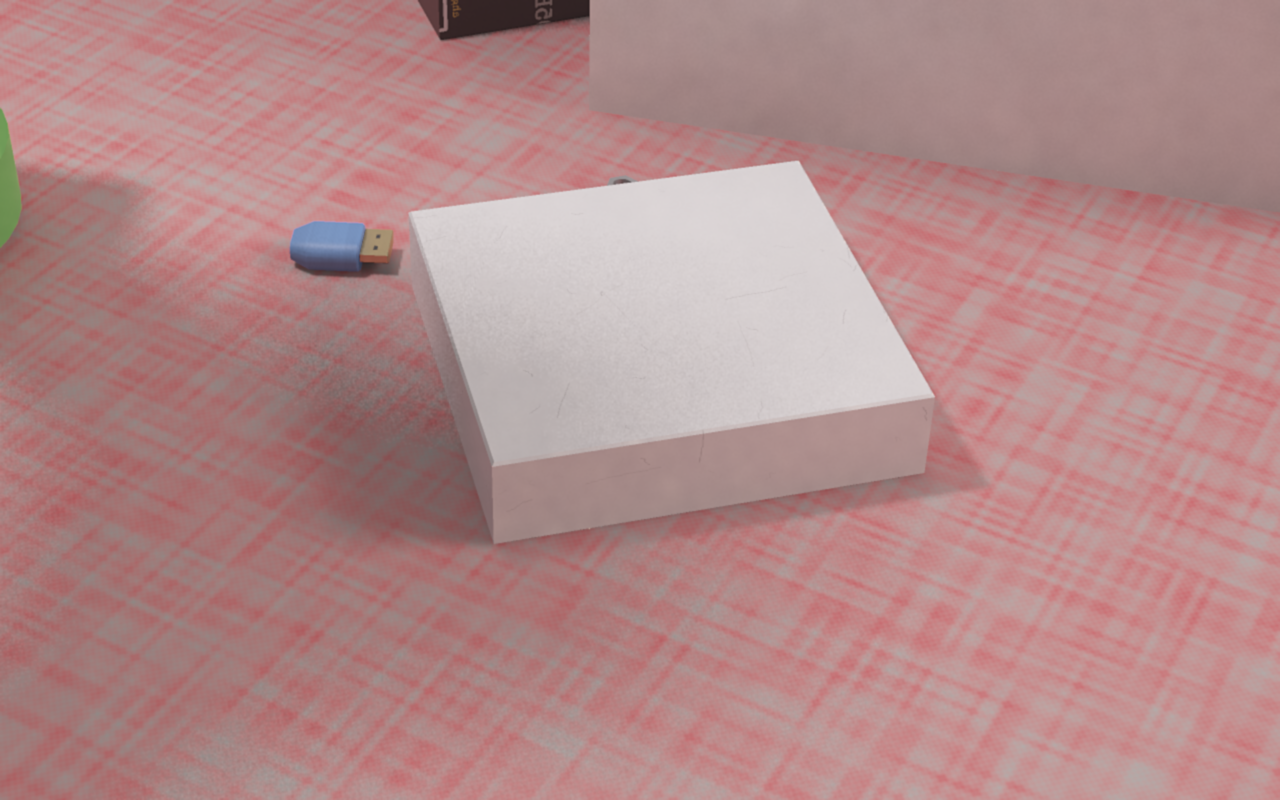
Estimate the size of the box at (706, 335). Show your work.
Physical size ~ 12.8 cm
Endpoints: (442, 379), (882, 306)
Apparent size = sqrt((882 - 442)**2 + (379 - 306)**2) = 446 px
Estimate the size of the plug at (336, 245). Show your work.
Physical size ~ 3.1 cm
Endpoints: (290, 244), (391, 248)
Apparent size = sqrt((391 - 290)**2 + (248 - 244)**2) = 101 px
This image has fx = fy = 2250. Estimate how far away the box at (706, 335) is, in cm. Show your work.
Depth = focal length * physical size / apparent size = 2250 * 12.8 / 446 = 64.6 cm
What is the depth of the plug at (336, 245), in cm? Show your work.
Depth = focal length * physical size / apparent size = 2250 * 3.1 / 101 = 69.1 cm
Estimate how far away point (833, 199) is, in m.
0.74
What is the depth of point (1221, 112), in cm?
72.4
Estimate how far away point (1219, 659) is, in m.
0.58
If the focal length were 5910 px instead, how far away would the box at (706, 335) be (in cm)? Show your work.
Depth = focal length * physical size / apparent size = 5910 * 12.8 / 446 = 169.6 cm
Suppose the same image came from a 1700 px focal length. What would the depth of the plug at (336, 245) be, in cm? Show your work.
Depth = focal length * physical size / apparent size = 1700 * 3.1 / 101 = 52.2 cm
